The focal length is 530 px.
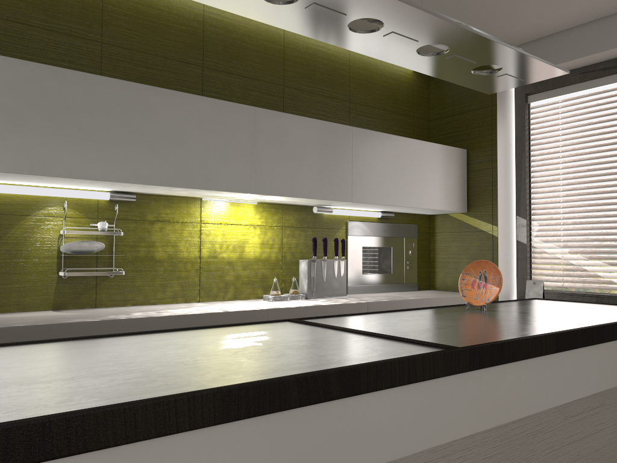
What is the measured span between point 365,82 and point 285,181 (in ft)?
3.97

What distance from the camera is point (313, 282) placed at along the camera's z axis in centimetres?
305

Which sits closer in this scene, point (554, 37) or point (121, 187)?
point (121, 187)

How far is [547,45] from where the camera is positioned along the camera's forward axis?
128 inches

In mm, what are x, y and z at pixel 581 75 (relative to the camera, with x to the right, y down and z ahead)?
(1651, -941, 3228)

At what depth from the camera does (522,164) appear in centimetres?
352

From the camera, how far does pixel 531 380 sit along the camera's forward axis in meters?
1.36

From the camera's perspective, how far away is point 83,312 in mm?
2285

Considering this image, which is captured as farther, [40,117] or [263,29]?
[263,29]

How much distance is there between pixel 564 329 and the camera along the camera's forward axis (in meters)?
1.53

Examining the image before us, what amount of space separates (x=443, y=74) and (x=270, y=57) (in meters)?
1.45

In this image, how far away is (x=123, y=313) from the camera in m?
2.25

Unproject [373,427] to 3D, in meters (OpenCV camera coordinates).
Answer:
(0.12, 0.37, 1.02)

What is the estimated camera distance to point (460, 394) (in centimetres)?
118

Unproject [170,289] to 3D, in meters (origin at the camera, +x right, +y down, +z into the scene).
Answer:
(-0.69, 0.29, 2.68)

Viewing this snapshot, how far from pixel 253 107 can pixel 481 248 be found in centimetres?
185

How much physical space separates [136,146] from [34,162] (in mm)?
405

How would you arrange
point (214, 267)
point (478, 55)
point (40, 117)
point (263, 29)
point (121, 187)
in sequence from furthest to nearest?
point (263, 29)
point (214, 267)
point (121, 187)
point (40, 117)
point (478, 55)

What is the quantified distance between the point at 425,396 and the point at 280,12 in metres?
1.03

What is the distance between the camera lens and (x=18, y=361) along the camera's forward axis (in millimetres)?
1038

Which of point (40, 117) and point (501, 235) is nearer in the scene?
point (40, 117)

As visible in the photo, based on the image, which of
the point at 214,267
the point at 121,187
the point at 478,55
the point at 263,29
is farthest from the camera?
the point at 263,29

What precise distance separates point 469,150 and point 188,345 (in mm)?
2919
